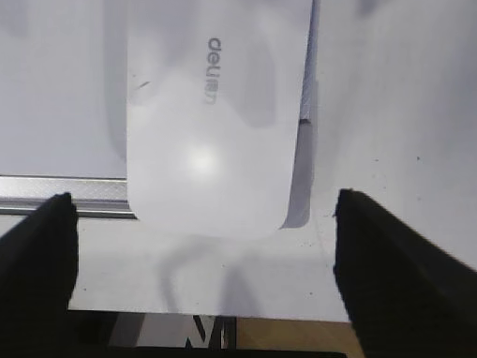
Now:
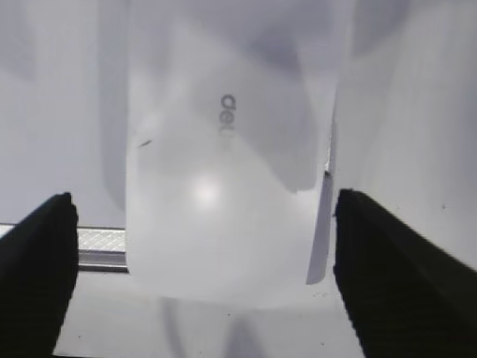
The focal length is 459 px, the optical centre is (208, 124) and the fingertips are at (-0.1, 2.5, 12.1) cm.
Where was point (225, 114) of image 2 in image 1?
[212, 55]
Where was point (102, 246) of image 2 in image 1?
[106, 195]
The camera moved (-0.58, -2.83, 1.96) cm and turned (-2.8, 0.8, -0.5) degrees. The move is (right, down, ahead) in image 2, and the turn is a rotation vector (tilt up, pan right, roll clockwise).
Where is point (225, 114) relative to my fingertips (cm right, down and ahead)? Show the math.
In image 1: (212, 55)
Lens distortion: small
Without the rotation = (212, 55) rotated by (2.8, -0.8, 0.5) degrees = (206, 32)
Disparity in y = 32 - 114 = -82 px
Pixels from centre = 32 - 124 = -92 px
Depth = (focal length * move down - pixels from centre * move ahead) / disparity = (459 * (-2.83) - (-92) * 1.96) / (-82) = (-1298.97 - (-180.32)) / (-82) = -1118.65 / (-82) = 13.6 cm
Right of the camera = (x - centre x) * depth / focal length = (225 - 208) * 13.6 / 459 = 0.5 cm
Down from the camera = (y - centre y) * depth / focal length = (114 - 124) * 13.6 / 459 = -0.3 cm
Offset = (right, down, depth) - fingertips = (0.5, -0.3, 13.6) - (-0.1, 2.5, 12.1) = (0.6, -2.8, 1.5) cm
Between the fingers? no
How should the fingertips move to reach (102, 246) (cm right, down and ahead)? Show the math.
In image 1: (106, 195)
Lens distortion: small
Without the rotation = (106, 195) rotated by (2.8, -0.8, 0.5) degrees = (99, 171)
Disparity in y = 171 - 246 = -75 px
Pixels from centre = 171 - 124 = 47 px
Depth = (focal length * move down - pixels from centre * move ahead) / disparity = (459 * (-2.83) - 47 * 1.96) / (-75) = (-1298.97 - 92.12) / (-75) = -1391.09 / (-75) = 18.5 cm
Right of the camera = (x - centre x) * depth / focal length = (102 - 208) * 18.5 / 459 = -4.3 cm
Down from the camera = (y - centre y) * depth / focal length = (246 - 124) * 18.5 / 459 = 4.9 cm
Offset = (right, down, depth) - fingertips = (-4.3, 4.9, 18.5) - (-0.1, 2.5, 12.1) = (-4.2, 2.4, 6.4) cm
Between the fingers? no
